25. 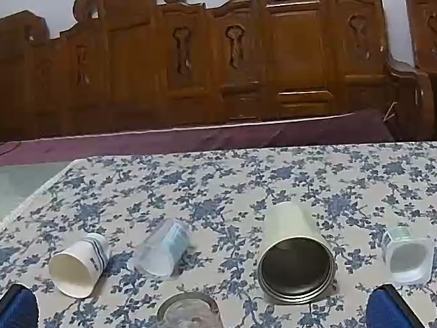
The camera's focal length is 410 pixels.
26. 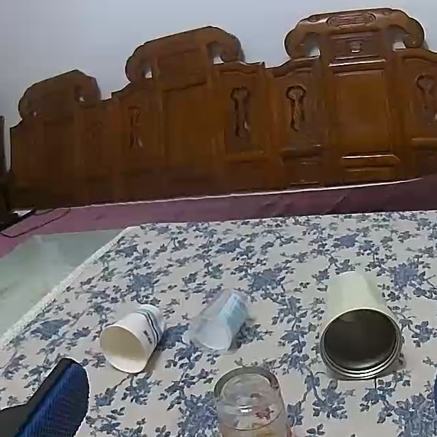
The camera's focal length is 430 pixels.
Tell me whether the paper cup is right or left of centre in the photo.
Left.
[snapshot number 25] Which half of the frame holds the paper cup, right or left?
Left.
